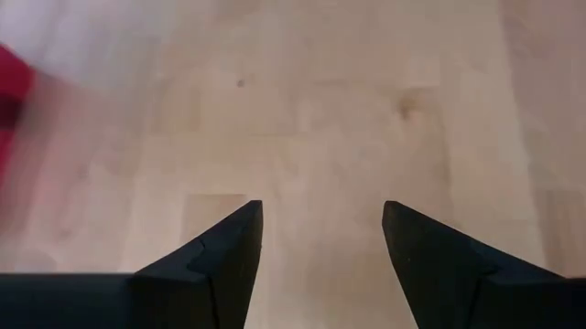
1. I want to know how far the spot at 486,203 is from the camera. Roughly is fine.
19cm.
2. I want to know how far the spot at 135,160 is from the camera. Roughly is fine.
24cm.
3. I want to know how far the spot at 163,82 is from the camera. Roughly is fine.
26cm.
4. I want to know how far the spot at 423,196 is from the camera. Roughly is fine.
19cm.
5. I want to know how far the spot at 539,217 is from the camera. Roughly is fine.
18cm.
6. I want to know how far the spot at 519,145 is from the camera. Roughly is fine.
19cm.
